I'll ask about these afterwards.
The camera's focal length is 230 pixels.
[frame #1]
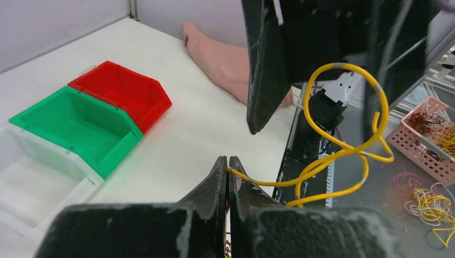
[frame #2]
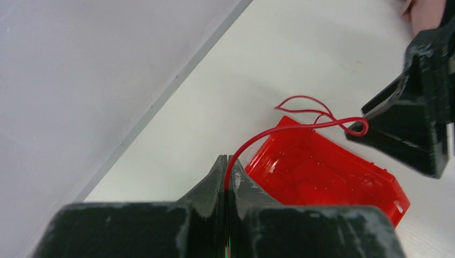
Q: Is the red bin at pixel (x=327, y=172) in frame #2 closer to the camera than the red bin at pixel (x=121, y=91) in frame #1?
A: yep
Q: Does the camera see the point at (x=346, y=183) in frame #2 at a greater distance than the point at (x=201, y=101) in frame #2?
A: nope
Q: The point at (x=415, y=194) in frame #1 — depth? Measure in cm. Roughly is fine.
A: 58 centimeters
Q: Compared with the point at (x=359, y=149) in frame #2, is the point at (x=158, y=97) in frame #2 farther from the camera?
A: yep
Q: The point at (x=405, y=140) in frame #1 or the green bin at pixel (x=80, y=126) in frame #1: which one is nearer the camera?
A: the green bin at pixel (x=80, y=126) in frame #1
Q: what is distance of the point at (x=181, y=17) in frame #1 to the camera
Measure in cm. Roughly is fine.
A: 87 centimeters
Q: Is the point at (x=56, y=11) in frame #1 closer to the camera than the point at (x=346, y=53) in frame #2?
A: nope
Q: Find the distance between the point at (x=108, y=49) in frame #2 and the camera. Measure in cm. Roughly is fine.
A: 34 centimeters
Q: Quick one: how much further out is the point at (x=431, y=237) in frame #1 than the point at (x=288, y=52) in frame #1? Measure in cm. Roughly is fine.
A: 33 centimeters
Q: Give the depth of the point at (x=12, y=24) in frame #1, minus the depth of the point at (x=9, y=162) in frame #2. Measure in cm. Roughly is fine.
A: 26 centimeters
